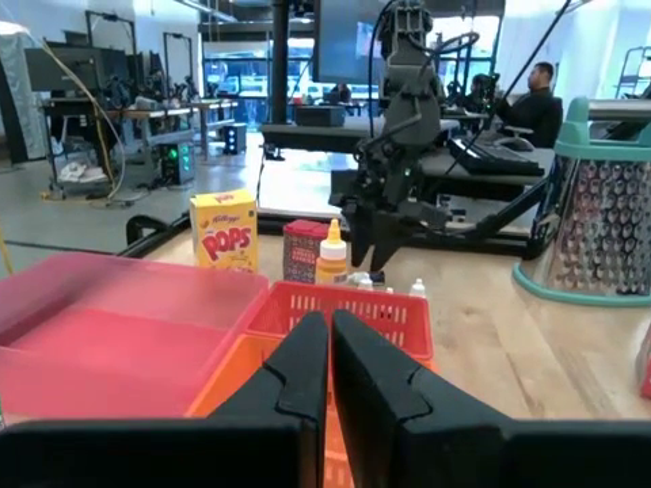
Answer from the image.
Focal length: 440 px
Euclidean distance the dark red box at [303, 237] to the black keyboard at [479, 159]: 645 millimetres
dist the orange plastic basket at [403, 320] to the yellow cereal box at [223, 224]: 226 millimetres
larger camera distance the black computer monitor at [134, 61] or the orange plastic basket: The black computer monitor
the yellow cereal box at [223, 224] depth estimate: 508 millimetres
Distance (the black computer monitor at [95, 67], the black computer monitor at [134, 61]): 730 millimetres
